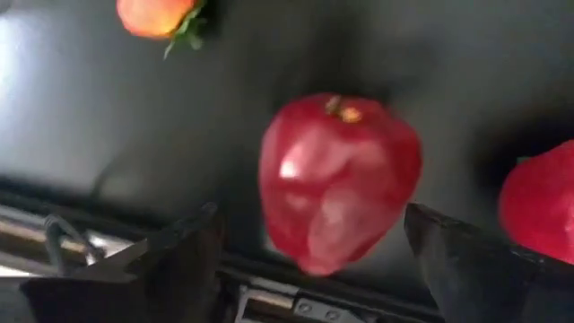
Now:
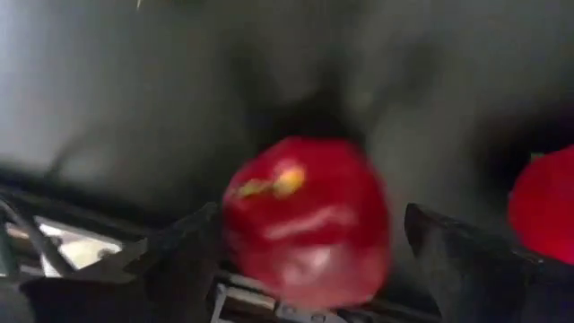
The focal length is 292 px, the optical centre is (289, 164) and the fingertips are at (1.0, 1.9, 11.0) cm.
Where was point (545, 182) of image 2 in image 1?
[528, 183]
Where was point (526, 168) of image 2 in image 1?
[513, 170]
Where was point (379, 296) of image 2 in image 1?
[388, 293]
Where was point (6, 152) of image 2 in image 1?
[59, 176]
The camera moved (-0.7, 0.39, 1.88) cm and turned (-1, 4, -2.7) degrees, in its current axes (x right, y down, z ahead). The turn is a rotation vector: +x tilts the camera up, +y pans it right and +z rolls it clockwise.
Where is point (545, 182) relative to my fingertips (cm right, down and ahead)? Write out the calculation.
Match in image 1: (528, 183)
Lens distortion: small
Corrected for the turn = (528, 183) rotated by (1, -4, 2.7) degrees = (495, 187)
Parallax in x = 495 - 545 = -50 px
Pixels from centre = 495 - 289 = 206 px
Depth = (focal length * move right - pixels from centre * move ahead) / parallax = (292 * (-0.7) - 206 * 1.88) / (-50) = (-204.4 - 387.28) / (-50) = -591.68 / (-50) = 11.8 cm
Right of the camera: about 10.5 cm
Down from the camera: about 0.7 cm
Offset = (right, down, depth) - fingertips = (10.5, 0.7, 11.8) - (1.0, 1.9, 11.0) = (9.5, -1.2, 0.8) cm
Would closing now pinch that exact spot? no
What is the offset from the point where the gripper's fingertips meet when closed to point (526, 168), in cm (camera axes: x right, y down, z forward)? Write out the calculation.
Match in image 1: (513, 170)
Lens distortion: small
Corrected for the turn = (513, 170) rotated by (1, -4, 2.7) degrees = (482, 174)
Parallax in x = 482 - 526 = -44 px
Pixels from centre = 482 - 289 = 193 px
Depth = (focal length * move right - pixels from centre * move ahead) / parallax = (292 * (-0.7) - 193 * 1.88) / (-44) = (-204.4 - 362.84) / (-44) = -567.24 / (-44) = 12.9 cm
Right of the camera: about 10.7 cm
Down from the camera: about 0.2 cm
Offset = (right, down, depth) - fingertips = (10.7, 0.2, 12.9) - (1.0, 1.9, 11.0) = (9.7, -1.7, 1.9) cm
Would closing now pinch that exact spot? no
